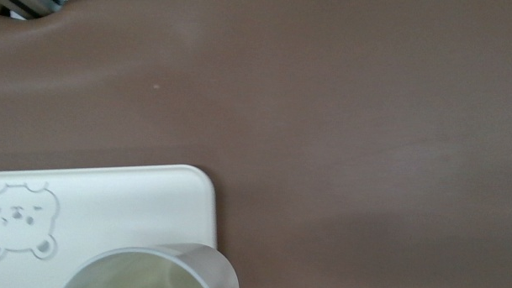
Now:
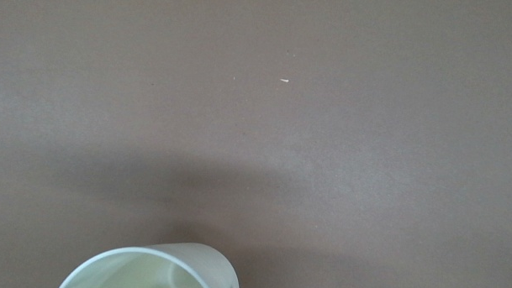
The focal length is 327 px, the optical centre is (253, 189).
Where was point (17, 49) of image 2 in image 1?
[311, 156]
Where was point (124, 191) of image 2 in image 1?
[420, 237]
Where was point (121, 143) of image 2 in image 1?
[409, 203]
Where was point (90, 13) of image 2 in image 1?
[360, 115]
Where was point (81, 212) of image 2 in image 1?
[391, 261]
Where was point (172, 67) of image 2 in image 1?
[433, 138]
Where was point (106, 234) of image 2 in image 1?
[415, 272]
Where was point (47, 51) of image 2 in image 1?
[334, 151]
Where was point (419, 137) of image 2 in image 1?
out of view
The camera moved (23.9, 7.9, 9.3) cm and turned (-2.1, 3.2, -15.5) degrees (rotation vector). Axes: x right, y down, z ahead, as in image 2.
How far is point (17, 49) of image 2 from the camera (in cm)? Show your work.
In image 1: (311, 156)
Lens distortion: small
With the camera's turn undone = (311, 156) rotated by (2.1, -3.2, 15.5) degrees = (301, 159)
Disparity in x = 301 - 17 = 284 px
Pixels from centre = 301 - 253 = 48 px
Depth = (focal length × move right - pixels from centre × move ahead) / disparity = (327 × 23.9 - 48 × 9.3) / 284 = (7815.3 - 446.4) / 284 = 7368.9 / 284 = 25.9 cm
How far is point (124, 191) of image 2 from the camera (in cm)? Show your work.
In image 1: (420, 237)
Lens distortion: small
With the camera's turn undone = (420, 237) rotated by (2.1, -3.2, 15.5) degrees = (380, 263)
Disparity in x = 380 - 124 = 256 px
Pixels from centre = 380 - 253 = 127 px
Depth = (focal length × move right - pixels from centre × move ahead) / disparity = (327 × 23.9 - 127 × 9.3) / 256 = (7815.3 - 1181.1) / 256 = 6634.2 / 256 = 25.9 cm
